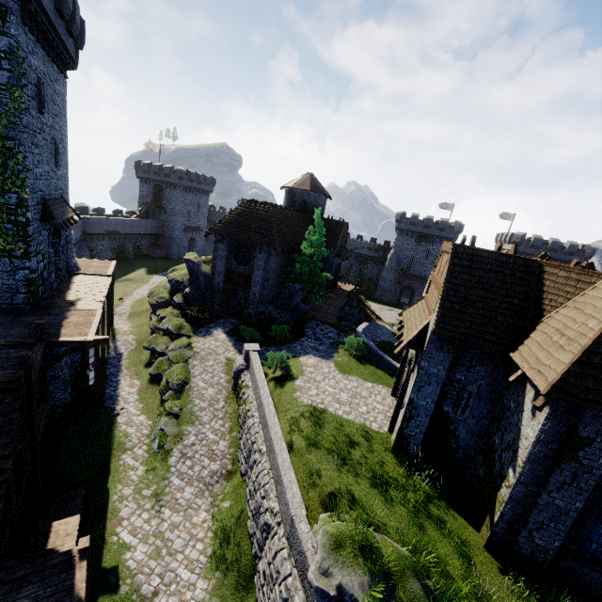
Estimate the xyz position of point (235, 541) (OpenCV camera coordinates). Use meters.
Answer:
(-2.63, 9.66, 12.10)

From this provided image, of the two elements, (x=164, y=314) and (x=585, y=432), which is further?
(x=164, y=314)

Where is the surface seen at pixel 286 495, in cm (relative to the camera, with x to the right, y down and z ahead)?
(-50, 666, 1033)

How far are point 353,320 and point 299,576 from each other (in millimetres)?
26376

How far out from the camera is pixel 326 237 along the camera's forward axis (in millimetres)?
36375

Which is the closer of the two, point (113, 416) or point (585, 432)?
point (585, 432)

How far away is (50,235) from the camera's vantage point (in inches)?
707

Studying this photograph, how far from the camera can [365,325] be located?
27062mm

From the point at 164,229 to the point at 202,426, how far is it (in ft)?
176

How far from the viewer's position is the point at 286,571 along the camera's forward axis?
9.15m

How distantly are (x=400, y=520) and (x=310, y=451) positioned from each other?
12.8 feet

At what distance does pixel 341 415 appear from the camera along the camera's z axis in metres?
15.0

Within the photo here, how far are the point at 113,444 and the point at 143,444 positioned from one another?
1480 mm

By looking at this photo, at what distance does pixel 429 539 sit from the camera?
938cm

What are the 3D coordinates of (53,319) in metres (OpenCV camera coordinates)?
(-12.76, 0.94, 15.50)

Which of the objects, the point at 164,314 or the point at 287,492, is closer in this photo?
the point at 287,492

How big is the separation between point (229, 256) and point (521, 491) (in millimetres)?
24760

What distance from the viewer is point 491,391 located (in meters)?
11.5

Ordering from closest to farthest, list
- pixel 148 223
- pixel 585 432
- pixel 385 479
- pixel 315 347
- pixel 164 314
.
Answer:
pixel 585 432 → pixel 385 479 → pixel 315 347 → pixel 164 314 → pixel 148 223

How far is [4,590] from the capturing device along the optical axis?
306 inches

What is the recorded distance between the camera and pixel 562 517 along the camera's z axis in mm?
8539

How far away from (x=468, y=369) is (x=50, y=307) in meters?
21.4

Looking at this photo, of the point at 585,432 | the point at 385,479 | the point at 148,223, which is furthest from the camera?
the point at 148,223
